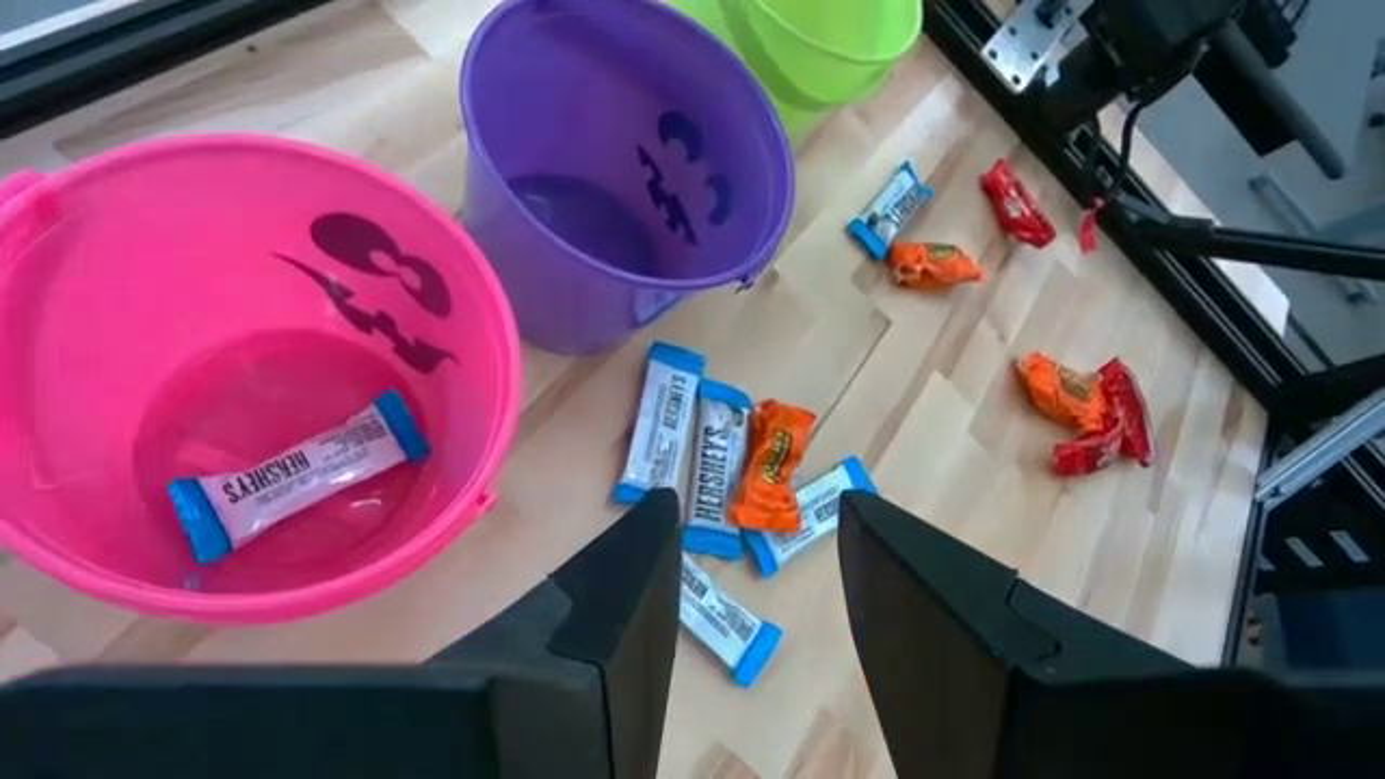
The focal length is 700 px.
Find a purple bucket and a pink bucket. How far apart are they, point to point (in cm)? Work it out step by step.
Purple bucket: pixel (628, 176), depth: about 39.4 cm
Pink bucket: pixel (130, 345), depth: about 25.1 cm
Offset across the image: about 19.7 cm
Depth offset = 39.4 - 25.1 = 14.3 cm
Total distance = sqrt(offset across the image^2 + depth offset^2) = sqrt(19.7^2 + 14.3^2) = 24.3 cm
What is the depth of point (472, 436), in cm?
26.1
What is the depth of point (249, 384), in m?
0.296
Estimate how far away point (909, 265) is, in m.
0.486
